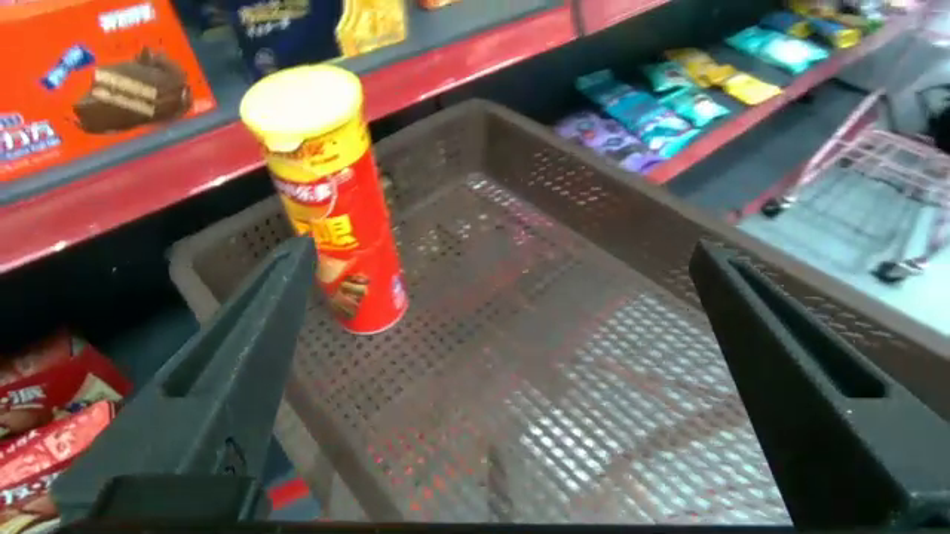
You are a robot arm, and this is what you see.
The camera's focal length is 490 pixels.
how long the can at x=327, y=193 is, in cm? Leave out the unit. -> 22.3
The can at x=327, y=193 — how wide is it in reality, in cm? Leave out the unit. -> 7.0
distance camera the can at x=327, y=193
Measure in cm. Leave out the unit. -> 32.1
